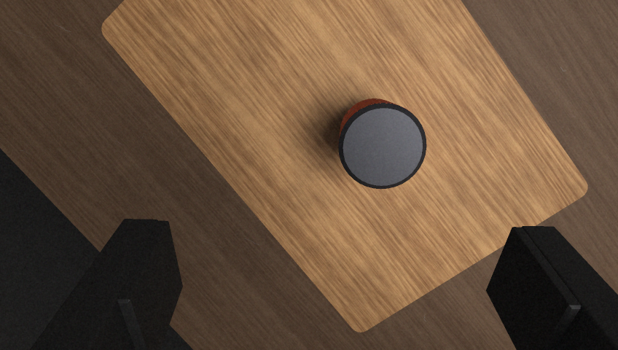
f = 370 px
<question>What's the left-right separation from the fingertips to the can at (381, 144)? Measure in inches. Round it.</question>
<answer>right 2</answer>
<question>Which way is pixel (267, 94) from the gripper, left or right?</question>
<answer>left</answer>
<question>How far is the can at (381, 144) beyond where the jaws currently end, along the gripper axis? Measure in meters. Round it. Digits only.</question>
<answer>0.21</answer>
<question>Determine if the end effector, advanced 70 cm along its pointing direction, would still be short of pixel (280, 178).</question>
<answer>No.</answer>
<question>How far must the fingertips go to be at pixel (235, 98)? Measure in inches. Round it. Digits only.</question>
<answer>14</answer>
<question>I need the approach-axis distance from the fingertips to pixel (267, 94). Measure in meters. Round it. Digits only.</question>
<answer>0.34</answer>
